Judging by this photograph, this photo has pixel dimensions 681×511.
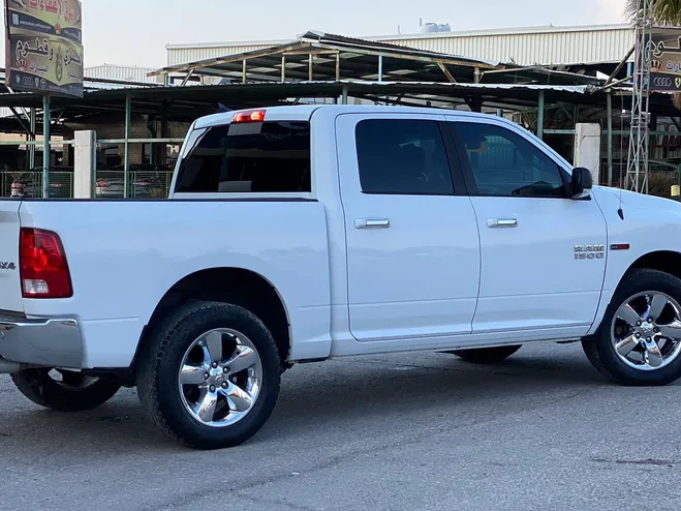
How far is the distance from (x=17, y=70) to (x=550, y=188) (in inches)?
951

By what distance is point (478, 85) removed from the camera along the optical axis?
90.9 feet

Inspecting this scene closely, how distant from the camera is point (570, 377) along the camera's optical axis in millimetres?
8984

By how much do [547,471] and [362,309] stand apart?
159 centimetres

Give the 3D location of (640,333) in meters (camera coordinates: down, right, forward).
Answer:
(0.56, 2.13, 8.49)

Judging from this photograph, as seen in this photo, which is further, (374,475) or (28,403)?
(28,403)

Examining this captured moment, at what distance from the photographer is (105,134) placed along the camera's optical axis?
4650 cm

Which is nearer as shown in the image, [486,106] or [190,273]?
[190,273]

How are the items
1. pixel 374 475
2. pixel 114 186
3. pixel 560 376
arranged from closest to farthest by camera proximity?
pixel 374 475 → pixel 560 376 → pixel 114 186

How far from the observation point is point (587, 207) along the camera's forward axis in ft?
26.7

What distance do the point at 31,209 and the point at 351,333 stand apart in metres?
2.12

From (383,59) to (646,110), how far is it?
25.0 ft

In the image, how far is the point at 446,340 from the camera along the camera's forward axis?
748 cm

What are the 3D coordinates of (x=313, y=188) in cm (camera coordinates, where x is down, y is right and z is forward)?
(-40, -16, 708)

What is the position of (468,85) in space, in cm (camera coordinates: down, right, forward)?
(-392, 295, 2757)

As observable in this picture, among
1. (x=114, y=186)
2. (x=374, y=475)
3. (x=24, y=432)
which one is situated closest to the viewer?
(x=374, y=475)

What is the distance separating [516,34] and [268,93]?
1731 cm

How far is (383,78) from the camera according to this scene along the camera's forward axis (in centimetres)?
3310

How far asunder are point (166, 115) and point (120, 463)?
1194 inches

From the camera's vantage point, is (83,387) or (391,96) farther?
(391,96)

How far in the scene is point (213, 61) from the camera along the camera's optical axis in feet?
103

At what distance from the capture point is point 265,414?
6.71 metres

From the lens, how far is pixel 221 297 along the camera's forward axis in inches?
270
